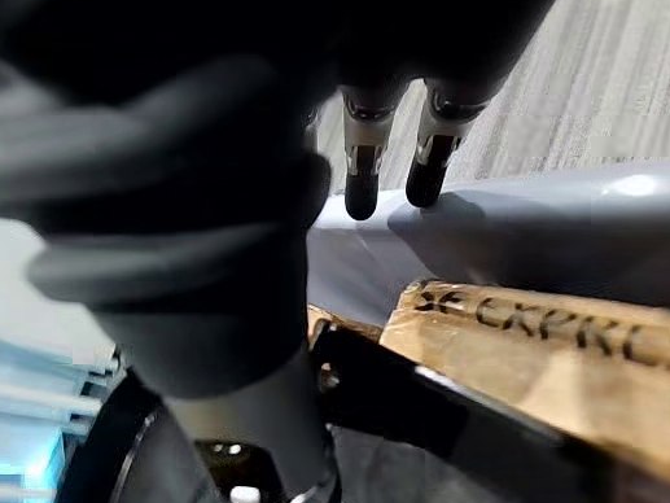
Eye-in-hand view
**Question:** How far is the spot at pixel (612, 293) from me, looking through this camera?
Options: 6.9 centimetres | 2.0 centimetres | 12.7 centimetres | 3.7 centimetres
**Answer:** 12.7 centimetres

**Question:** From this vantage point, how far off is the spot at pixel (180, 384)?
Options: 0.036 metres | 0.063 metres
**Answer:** 0.063 metres

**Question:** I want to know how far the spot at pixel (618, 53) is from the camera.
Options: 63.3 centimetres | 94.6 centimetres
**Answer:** 63.3 centimetres

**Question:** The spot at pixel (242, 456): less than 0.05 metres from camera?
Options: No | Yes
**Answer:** No

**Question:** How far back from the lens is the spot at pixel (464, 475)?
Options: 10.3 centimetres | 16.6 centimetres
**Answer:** 10.3 centimetres

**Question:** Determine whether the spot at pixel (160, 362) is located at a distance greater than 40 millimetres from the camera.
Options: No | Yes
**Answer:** Yes

